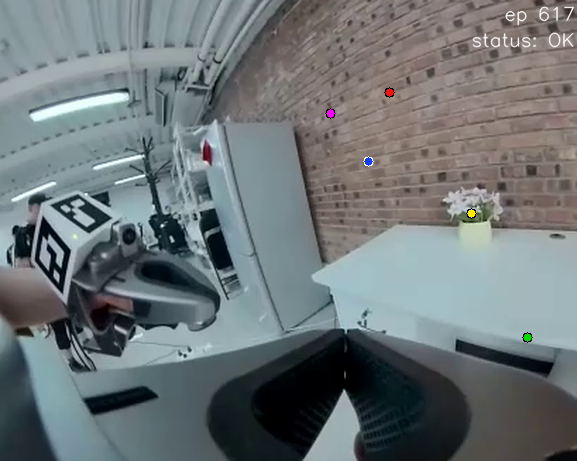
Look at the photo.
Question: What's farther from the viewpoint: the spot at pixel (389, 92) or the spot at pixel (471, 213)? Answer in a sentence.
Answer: Of the spot at pixel (389, 92) and the spot at pixel (471, 213), the one farther from the camera is the spot at pixel (389, 92).

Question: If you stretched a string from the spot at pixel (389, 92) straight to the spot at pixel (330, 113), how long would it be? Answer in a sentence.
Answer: The actual distance between the spot at pixel (389, 92) and the spot at pixel (330, 113) is close to 442 mm.

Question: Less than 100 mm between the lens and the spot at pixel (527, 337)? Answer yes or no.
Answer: no

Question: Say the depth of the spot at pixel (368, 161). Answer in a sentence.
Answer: The spot at pixel (368, 161) sits 1106 mm from the camera.

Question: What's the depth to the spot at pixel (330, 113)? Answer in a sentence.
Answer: The camera sees the spot at pixel (330, 113) at a depth of 1231 mm.

